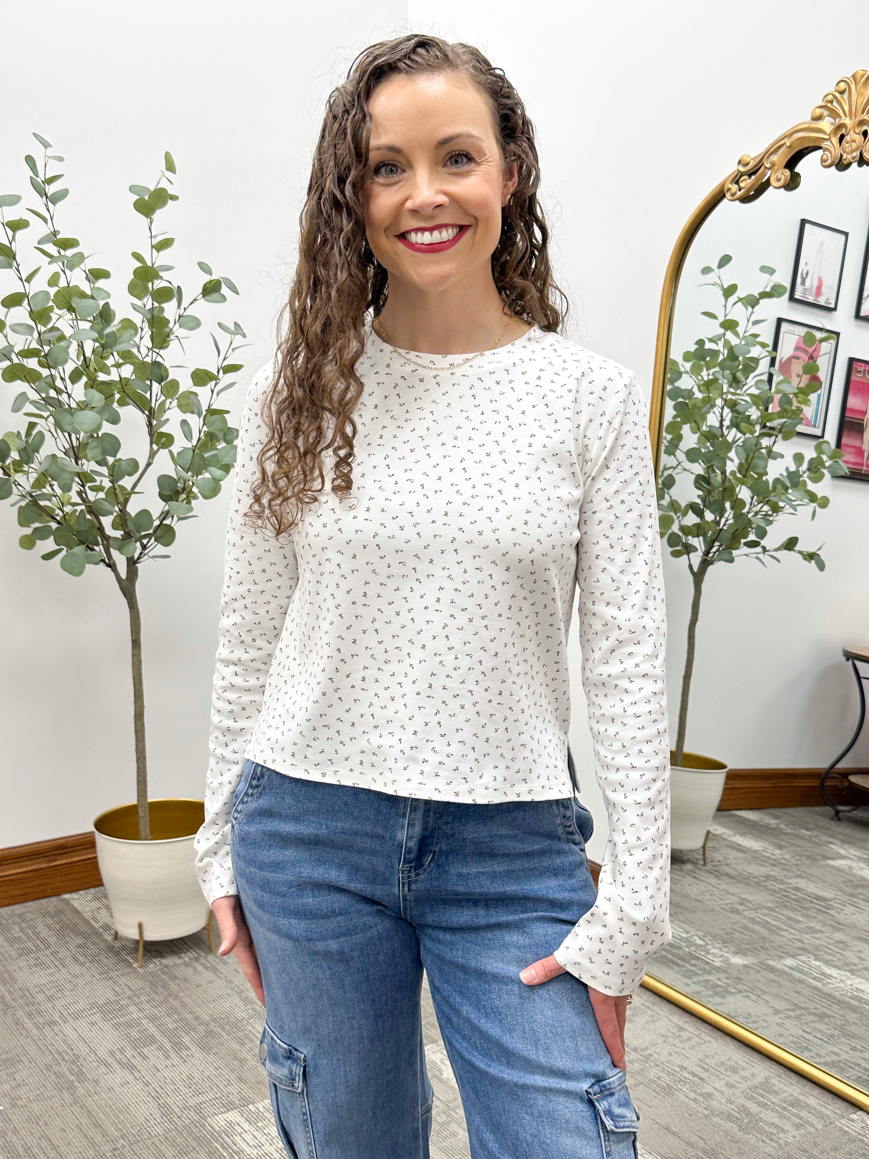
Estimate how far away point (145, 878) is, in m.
2.492
